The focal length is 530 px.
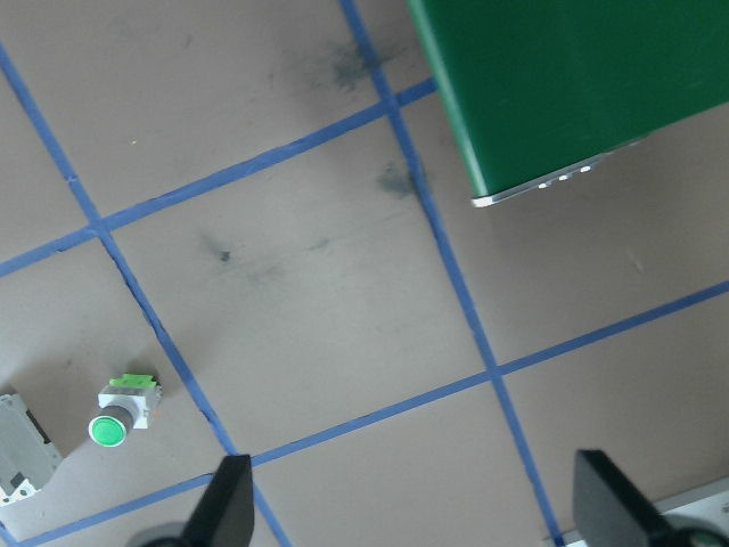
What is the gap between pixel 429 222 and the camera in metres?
0.411

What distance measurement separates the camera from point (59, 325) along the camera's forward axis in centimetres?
43.0

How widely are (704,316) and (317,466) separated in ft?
1.170

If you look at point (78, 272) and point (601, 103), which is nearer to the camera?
point (601, 103)

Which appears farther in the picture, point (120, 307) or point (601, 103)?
point (120, 307)

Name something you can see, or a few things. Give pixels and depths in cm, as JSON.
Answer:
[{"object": "button", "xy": [120, 409], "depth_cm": 39.9}]

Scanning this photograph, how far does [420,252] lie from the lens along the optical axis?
418mm

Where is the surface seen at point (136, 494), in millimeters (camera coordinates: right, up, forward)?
(-214, -204, 479)

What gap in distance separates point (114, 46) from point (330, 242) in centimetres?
20.7

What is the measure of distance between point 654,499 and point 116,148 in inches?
21.92

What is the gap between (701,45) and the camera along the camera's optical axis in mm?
313

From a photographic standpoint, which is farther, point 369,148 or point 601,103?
point 369,148

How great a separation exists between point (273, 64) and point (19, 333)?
302mm

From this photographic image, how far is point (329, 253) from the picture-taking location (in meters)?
0.417

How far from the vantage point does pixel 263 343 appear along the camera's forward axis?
1.438 ft

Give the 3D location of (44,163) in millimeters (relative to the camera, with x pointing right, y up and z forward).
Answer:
(-244, 80, 393)

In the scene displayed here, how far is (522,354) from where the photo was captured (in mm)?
445

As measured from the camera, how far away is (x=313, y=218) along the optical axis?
408 mm
